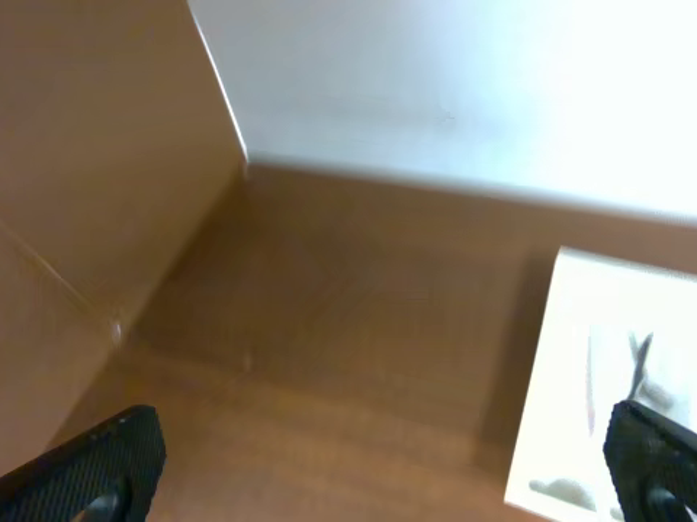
(1) The surface at (636, 190) nearer to the lens than the surface at (183, 458)?
(a) Yes
(b) No
Solution: b
(2) How far apart, point to point, are the surface at (135, 218) and the surface at (398, 334)?
(a) 59cm
(b) 41cm
(c) 85cm
Solution: b
(3) At what distance from the camera does the surface at (135, 218) appear?
(a) 71cm
(b) 35cm
Solution: a
(4) Need depth of the surface at (5, 253) from the camera.
(a) 54cm
(b) 35cm
(c) 23cm
(d) 84cm
Solution: a
